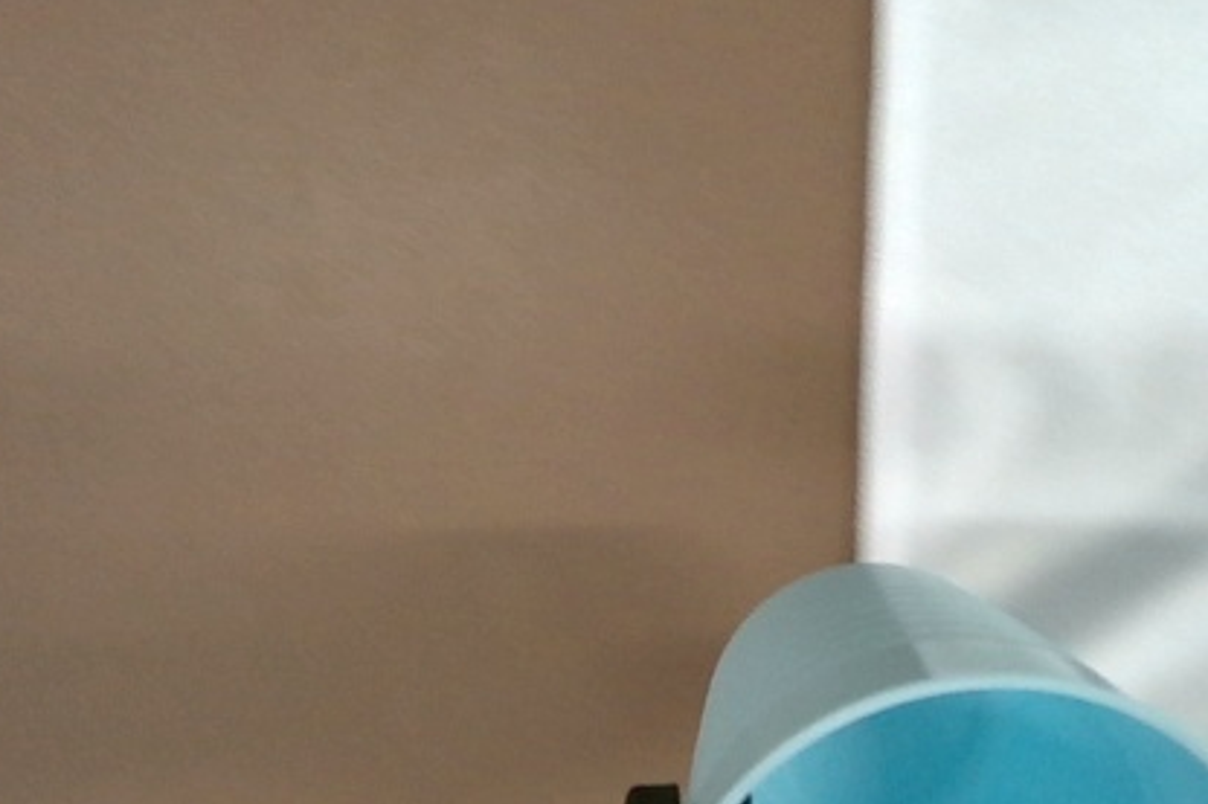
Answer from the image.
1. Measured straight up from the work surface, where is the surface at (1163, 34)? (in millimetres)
Around 0 mm
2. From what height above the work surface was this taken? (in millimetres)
Around 276 mm
